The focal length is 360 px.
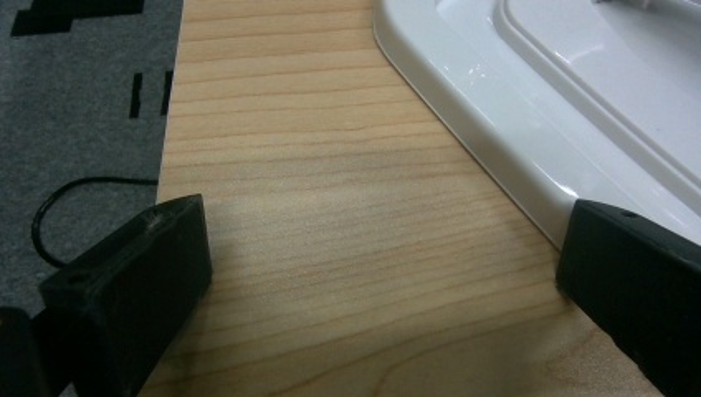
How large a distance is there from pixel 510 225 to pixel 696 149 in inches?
2.52

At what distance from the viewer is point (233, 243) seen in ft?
0.34

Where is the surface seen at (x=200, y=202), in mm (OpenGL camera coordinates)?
(-34, -1, -82)

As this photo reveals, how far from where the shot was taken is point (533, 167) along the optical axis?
0.326 feet

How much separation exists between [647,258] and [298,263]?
77mm

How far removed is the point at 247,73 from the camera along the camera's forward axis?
0.13 meters

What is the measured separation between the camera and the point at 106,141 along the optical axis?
0.79 m

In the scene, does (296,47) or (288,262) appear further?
(296,47)

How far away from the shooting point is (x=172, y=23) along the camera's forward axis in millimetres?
951

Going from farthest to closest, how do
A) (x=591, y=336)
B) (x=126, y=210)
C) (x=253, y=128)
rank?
(x=126, y=210) > (x=253, y=128) > (x=591, y=336)

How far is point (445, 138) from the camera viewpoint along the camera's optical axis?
0.386 ft

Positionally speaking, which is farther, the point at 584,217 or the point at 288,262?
the point at 288,262

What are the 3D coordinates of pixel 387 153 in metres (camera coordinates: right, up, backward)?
(0.012, 0.015, -0.115)

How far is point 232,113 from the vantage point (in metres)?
0.12

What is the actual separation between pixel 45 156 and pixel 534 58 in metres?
0.97

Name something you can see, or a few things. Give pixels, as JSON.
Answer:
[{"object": "black cable", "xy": [53, 197]}]

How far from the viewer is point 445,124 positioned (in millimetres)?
119

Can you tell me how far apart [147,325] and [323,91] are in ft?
0.29
